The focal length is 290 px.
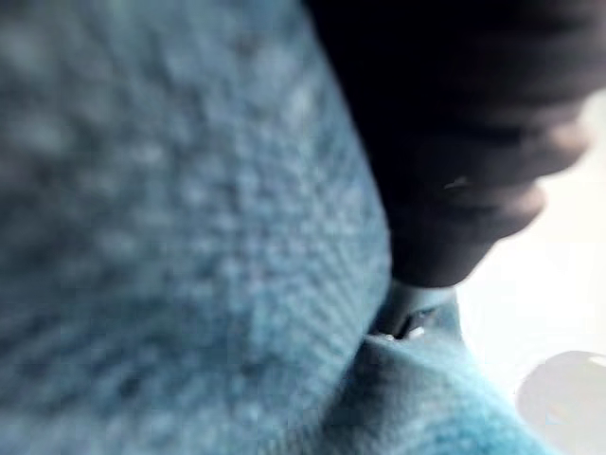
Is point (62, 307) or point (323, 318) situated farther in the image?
point (323, 318)

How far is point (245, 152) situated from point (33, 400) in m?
0.053

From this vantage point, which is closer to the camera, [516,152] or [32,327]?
[32,327]

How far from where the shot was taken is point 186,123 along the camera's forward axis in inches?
1.39

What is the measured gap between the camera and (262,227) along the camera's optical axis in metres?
0.069

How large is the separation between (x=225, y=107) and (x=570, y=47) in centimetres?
5.9

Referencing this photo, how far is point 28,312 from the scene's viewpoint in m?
0.029

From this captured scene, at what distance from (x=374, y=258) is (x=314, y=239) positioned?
1.6cm

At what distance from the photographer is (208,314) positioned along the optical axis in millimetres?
38

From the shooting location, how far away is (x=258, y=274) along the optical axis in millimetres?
42

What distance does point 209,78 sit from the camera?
35 mm

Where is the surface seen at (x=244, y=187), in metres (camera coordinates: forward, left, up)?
(0.066, 0.015, 0.012)

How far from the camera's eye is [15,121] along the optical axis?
1.80 inches

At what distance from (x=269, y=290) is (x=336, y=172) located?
0.96 inches

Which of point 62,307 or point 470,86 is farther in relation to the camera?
point 470,86

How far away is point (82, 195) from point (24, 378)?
1.9 centimetres

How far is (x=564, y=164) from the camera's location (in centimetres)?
6.5

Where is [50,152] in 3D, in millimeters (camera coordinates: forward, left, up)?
(37, 34, 11)

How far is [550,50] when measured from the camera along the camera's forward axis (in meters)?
0.048

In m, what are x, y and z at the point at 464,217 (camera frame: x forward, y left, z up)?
(0.069, -0.037, 0.005)

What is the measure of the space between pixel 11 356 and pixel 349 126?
0.202 feet
